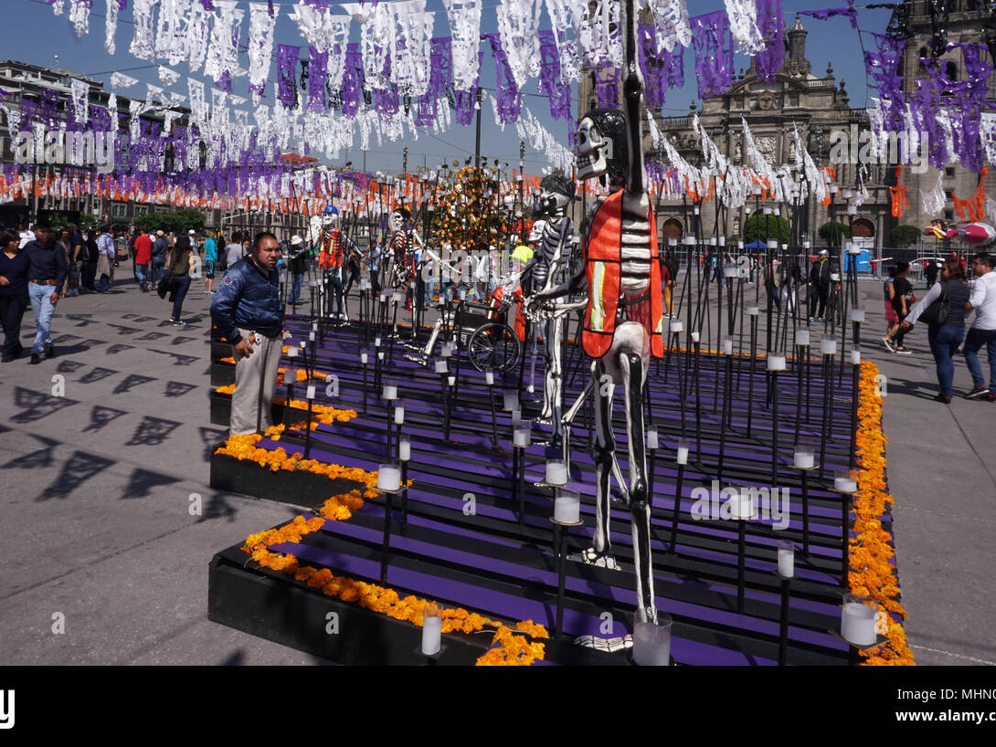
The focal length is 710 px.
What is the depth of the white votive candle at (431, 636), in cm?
280.1
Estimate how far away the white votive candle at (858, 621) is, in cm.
224.4
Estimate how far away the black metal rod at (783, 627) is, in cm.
269.1
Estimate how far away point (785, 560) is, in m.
2.50
